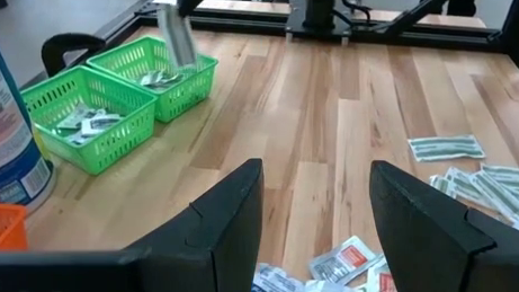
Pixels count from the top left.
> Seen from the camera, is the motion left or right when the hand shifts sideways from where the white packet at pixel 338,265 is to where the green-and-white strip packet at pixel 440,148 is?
Right.
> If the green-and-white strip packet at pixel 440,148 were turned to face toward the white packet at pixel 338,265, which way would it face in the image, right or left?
Left.
